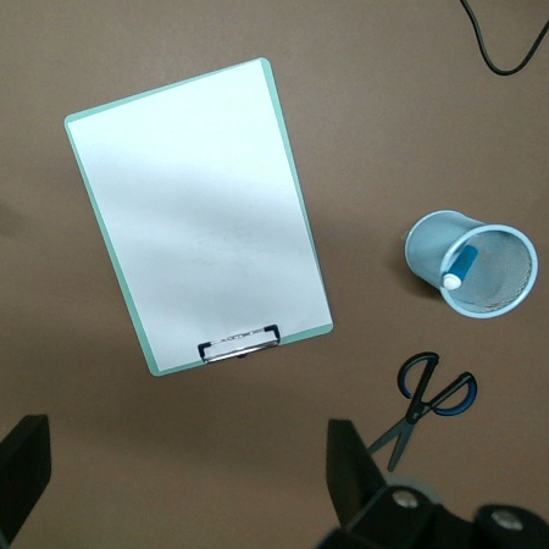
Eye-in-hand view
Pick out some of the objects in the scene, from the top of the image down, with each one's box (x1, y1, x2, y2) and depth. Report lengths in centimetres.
- teal clipboard: [65, 59, 332, 376]; 51.4 cm
- blue mesh pen cup: [405, 210, 538, 318]; 49.7 cm
- blue marker: [442, 245, 478, 290]; 41.5 cm

